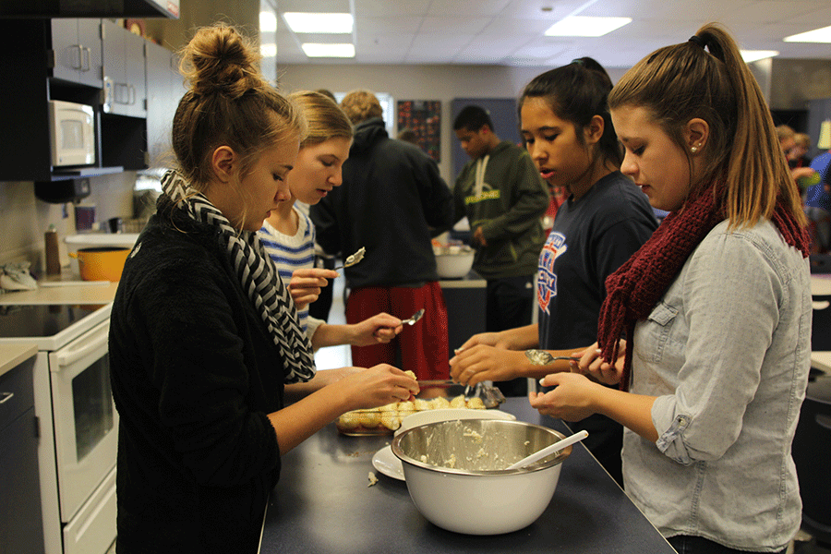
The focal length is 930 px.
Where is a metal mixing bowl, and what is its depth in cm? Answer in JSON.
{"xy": [479, 473], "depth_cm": 135.4}
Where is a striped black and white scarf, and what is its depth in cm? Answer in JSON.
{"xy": [252, 278], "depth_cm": 150.6}
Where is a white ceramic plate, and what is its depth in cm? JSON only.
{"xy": [450, 416], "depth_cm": 177.6}
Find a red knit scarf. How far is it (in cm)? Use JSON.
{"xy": [664, 269], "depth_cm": 147.8}
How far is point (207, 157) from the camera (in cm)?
149.0
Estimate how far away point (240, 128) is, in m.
1.482
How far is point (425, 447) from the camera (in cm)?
157.5
